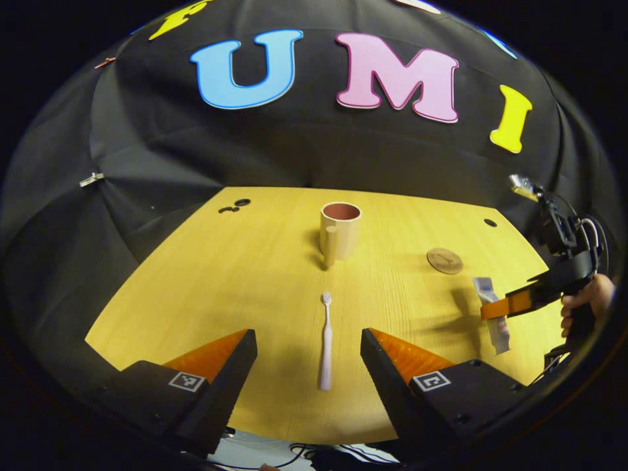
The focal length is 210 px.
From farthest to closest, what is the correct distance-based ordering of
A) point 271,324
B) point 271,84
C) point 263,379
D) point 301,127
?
point 301,127 → point 271,84 → point 271,324 → point 263,379

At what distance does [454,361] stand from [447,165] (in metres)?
0.624

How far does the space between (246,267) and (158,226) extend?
54.2 centimetres

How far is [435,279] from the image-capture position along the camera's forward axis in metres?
0.356

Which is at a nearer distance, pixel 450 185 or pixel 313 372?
pixel 313 372

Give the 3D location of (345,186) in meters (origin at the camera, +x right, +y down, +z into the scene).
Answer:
(0.102, -0.184, 0.664)

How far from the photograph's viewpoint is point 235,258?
1.335 ft

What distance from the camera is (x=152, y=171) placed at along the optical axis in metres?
0.547

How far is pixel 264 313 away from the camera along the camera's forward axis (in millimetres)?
294

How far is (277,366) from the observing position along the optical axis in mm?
218

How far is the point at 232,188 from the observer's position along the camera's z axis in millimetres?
733

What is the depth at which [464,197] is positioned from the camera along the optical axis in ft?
2.073

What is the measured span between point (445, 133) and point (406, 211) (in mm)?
316

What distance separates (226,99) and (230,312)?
1.996ft

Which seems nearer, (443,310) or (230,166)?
(443,310)

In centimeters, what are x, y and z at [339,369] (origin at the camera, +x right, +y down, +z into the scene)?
(3.5, 19.4, 21.5)

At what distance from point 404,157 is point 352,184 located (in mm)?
199

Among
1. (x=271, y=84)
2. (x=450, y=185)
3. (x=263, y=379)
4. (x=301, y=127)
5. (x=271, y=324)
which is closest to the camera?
(x=263, y=379)

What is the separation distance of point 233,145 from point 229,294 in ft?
1.675

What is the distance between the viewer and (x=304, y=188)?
2.312 ft

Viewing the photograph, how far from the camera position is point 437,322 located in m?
0.269

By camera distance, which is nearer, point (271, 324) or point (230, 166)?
point (271, 324)

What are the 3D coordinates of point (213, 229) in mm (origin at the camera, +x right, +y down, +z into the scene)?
(-259, -20, 498)
